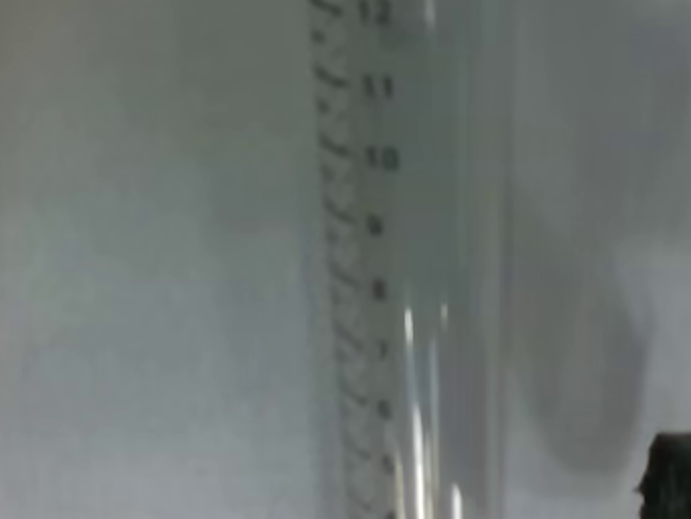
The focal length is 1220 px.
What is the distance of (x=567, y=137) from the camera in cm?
12.7

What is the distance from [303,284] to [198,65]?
27mm

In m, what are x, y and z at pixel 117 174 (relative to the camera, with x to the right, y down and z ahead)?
(-0.023, -0.009, 0.124)

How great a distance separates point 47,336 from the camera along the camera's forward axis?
0.431 ft

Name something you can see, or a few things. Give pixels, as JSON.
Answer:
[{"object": "test tube", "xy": [403, 230]}]

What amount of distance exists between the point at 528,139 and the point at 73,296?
0.165 feet

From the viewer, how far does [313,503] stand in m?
0.144

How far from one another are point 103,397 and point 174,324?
12 mm

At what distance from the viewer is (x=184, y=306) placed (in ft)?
0.431

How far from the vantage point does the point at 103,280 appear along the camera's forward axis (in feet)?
0.423

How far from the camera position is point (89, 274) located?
0.422ft

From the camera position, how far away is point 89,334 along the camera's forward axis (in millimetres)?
132

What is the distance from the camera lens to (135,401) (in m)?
0.136

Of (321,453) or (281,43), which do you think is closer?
(281,43)

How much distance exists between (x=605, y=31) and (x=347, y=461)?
0.183ft

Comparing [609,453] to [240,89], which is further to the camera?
[609,453]

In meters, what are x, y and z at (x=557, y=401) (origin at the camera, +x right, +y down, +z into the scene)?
(0.024, 0.016, 0.142)
